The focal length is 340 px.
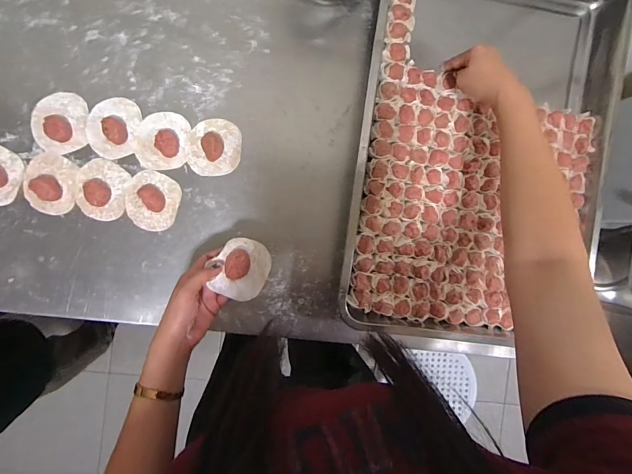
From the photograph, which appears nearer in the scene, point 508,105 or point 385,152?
point 508,105

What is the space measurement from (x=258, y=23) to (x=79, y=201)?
37.6cm

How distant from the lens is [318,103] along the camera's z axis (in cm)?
53.5

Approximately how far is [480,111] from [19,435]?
2.259m

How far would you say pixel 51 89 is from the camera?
491mm

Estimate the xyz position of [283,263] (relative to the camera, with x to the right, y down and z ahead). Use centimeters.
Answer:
(-5.2, 4.1, 53.6)

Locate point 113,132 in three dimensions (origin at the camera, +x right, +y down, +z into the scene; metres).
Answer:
(-0.290, -0.150, 0.490)

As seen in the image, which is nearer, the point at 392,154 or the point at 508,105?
the point at 508,105

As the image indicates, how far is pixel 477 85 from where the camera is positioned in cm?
43.1

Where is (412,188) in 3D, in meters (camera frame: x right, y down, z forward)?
(0.147, -0.074, 0.521)

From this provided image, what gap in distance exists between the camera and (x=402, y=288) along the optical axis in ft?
1.711

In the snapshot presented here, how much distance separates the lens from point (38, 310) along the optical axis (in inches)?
19.96

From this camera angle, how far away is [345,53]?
541mm

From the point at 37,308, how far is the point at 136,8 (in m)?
0.468

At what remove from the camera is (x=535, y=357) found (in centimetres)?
30.0

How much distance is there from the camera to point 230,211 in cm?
52.9

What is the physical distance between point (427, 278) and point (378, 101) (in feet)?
0.920

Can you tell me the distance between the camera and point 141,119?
1.664 ft

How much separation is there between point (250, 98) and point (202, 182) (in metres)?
0.148

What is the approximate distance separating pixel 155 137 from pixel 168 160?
3.5 cm

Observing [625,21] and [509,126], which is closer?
[509,126]
